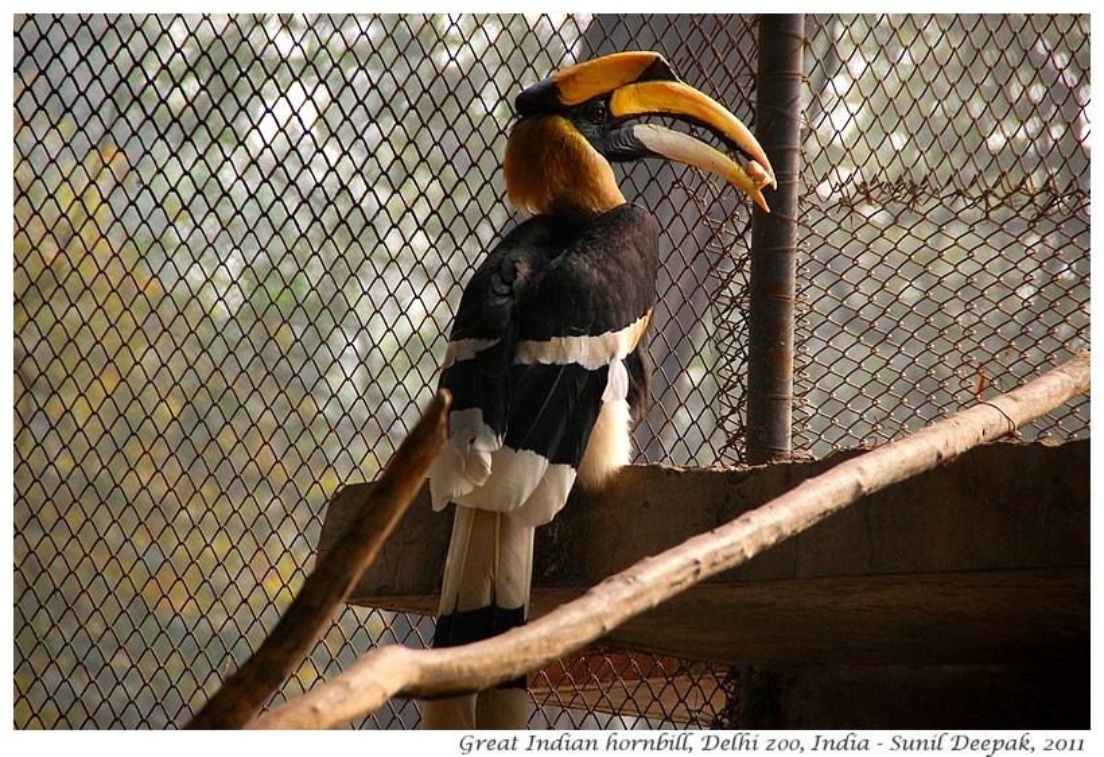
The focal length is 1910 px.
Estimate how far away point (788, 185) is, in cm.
323.9
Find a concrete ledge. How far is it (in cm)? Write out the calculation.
Location: (820, 581)
Edge pixels: (319, 548), (1084, 565)
Apparent span = √((1084 - 319)² + (565 - 548)²) = 765 px
Physical span ≈ 110.9 cm
Depth = focal length × physical span / apparent span = 1910 × 110.9 / 765 = 276.9 cm
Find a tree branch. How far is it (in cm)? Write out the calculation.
Location: (668, 567)
Edge pixels: (257, 722), (1085, 379)
Apparent span = √((1085 - 257)² + (722 - 379)²) = 896 px
Physical span ≈ 95.5 cm
Depth = focal length × physical span / apparent span = 1910 × 95.5 / 896 = 203.6 cm
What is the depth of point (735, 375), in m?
3.365
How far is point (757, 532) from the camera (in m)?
2.183
